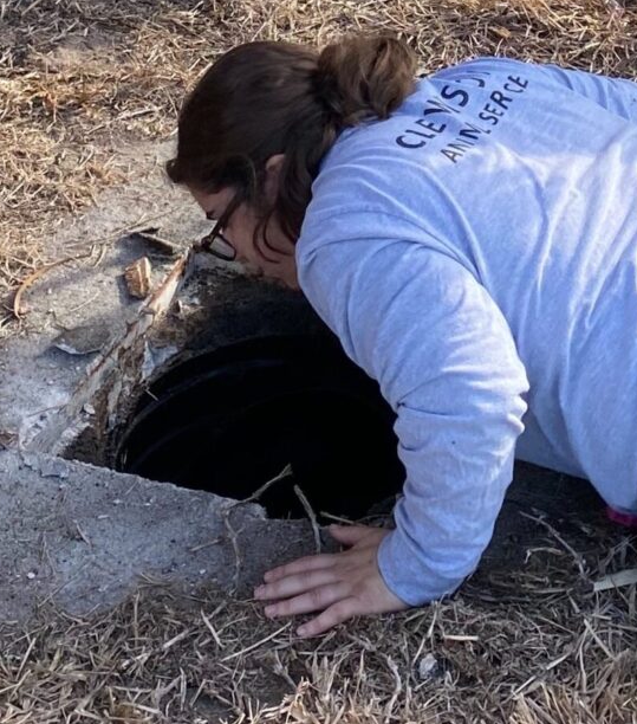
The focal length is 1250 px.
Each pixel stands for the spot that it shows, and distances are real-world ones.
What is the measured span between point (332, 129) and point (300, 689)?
90cm

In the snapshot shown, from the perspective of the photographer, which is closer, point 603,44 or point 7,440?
point 7,440

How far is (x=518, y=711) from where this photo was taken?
1.93 m

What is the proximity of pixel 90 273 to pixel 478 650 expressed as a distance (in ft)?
4.41

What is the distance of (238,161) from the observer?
2029mm

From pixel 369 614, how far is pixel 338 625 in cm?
5

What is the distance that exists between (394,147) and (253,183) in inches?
9.5

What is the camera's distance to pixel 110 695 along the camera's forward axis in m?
2.01

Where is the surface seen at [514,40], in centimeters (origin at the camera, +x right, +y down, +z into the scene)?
(56, -92, 356)

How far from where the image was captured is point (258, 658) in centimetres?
205

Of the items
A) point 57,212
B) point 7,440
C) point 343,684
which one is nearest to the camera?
point 343,684

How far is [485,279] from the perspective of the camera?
6.35 feet

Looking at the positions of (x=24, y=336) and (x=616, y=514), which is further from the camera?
(x=24, y=336)

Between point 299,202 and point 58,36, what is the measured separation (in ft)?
6.20

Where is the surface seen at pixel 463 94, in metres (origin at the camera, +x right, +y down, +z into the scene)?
(0.25, -0.46, 2.13)

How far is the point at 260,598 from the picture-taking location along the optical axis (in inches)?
84.2

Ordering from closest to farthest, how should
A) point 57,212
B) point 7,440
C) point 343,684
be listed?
point 343,684
point 7,440
point 57,212

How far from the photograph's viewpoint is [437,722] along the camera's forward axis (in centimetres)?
193

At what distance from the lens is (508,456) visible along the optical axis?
1.89 m

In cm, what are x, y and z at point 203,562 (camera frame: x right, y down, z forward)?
(-21, 36, 225)

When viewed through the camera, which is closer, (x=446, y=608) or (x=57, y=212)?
(x=446, y=608)

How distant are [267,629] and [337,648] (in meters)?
0.13

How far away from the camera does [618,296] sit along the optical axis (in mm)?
1970
